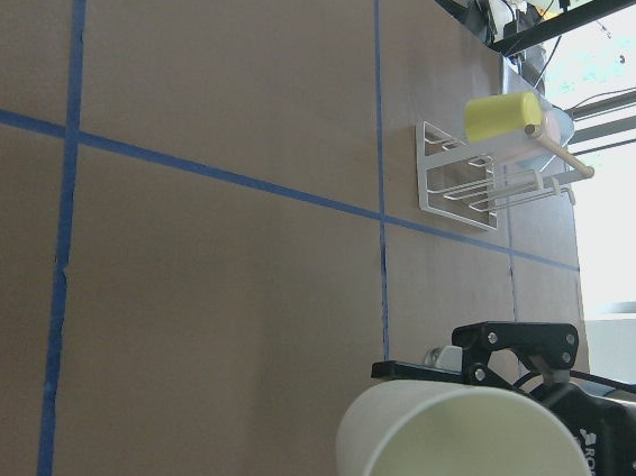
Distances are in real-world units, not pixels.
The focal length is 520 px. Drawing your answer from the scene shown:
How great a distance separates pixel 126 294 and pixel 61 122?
5.46 inches

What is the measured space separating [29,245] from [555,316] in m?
1.023

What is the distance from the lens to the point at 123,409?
398mm

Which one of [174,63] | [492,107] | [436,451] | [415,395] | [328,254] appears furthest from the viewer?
[492,107]

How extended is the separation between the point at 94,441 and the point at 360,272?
0.349 m

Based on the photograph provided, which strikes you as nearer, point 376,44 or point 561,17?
point 376,44

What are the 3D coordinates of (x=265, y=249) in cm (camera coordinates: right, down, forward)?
(-5.3, 1.2, 52.7)

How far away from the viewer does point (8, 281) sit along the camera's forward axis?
35.4cm

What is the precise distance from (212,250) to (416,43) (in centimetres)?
52.1

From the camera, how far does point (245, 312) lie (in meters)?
0.498

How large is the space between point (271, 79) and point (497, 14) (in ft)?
3.118

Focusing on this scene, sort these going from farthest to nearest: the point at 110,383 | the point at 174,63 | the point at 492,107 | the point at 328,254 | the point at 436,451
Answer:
the point at 492,107
the point at 328,254
the point at 174,63
the point at 110,383
the point at 436,451

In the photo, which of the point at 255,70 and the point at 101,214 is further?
the point at 255,70

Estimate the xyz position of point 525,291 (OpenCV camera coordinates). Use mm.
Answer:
(398, 103, 996)

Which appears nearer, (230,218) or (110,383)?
(110,383)

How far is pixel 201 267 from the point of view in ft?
1.538

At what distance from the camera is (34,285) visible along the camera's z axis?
36.6 cm

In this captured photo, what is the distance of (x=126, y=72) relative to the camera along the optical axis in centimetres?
44.2

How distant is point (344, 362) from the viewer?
1.933 feet

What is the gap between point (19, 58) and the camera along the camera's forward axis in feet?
1.251

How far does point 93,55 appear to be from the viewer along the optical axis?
424 millimetres

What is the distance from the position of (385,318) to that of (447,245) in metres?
0.202

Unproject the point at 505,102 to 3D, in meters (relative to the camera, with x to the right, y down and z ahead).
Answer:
(0.248, -0.180, 0.693)
